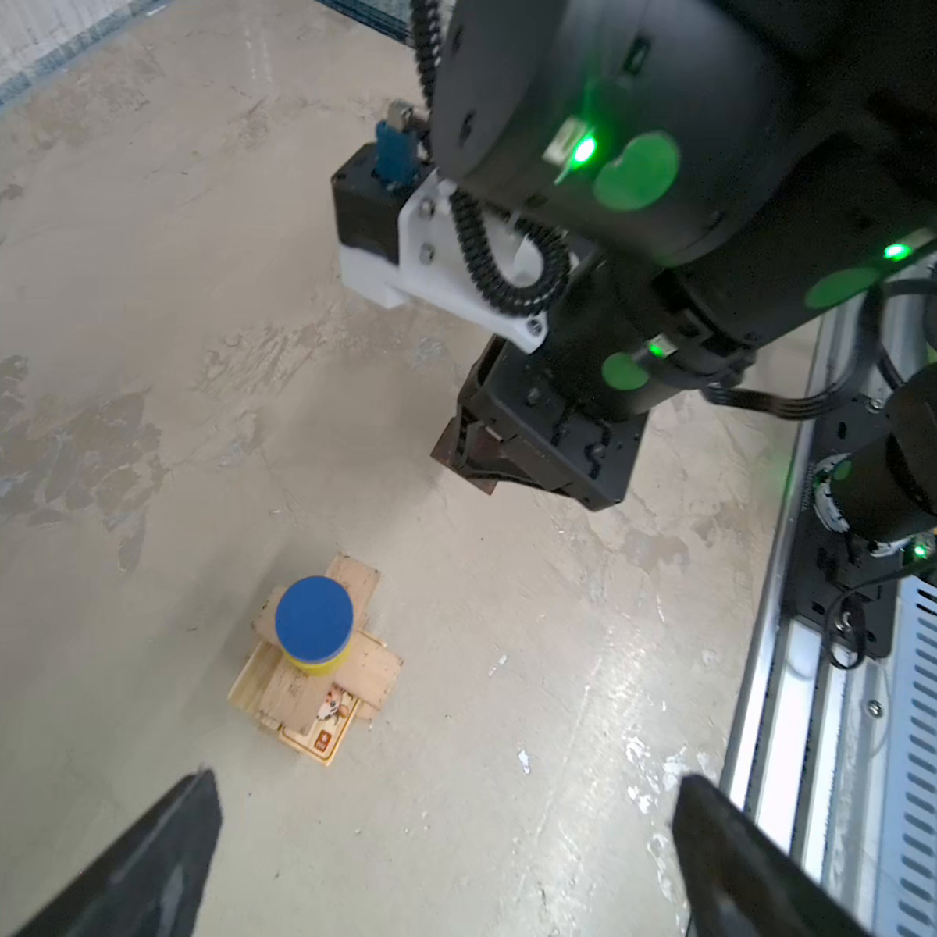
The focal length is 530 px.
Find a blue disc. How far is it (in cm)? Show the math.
Pixel: (312, 619)
Endpoints: (276, 622), (353, 617)
Size in pixels = sqrt((353 - 276)^2 + (622 - 617)^2) = 77 px
Physical size ≈ 3.0 cm
Distance = focal length * physical size / size in pixels = 530 * 3.0 / 77 = 20.6 cm
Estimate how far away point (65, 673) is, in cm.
29.0
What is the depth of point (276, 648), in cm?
26.7
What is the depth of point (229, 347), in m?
0.386
